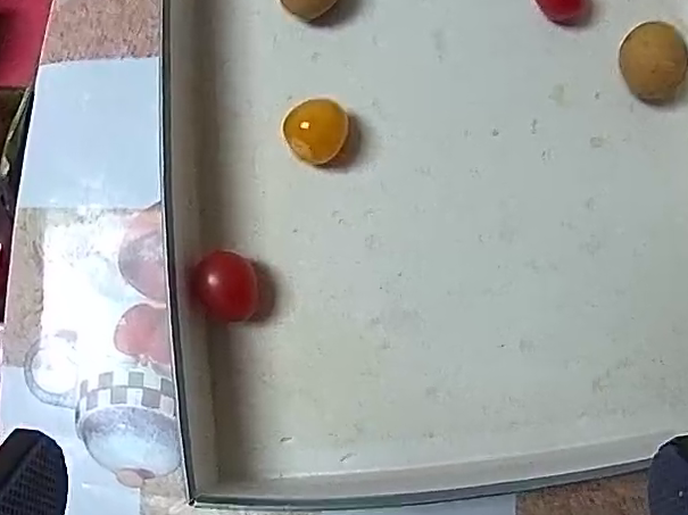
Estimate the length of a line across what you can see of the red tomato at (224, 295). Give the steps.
Actual size ≈ 2.4 cm
Opposite edges: (224, 250), (224, 322)
Size in pixels = 322 − 250 = 72 px
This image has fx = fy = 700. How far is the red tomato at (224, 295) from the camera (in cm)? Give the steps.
Depth = focal length × actual size ÷ size in pixels = 700 × 2.4 ÷ 72 = 23.3 cm
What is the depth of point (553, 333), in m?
0.232
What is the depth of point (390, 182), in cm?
24.6
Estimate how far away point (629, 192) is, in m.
0.239
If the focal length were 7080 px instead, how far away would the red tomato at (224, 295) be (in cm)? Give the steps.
Depth = focal length × actual size ÷ size in pixels = 7080 × 2.4 ÷ 72 = 236.0 cm
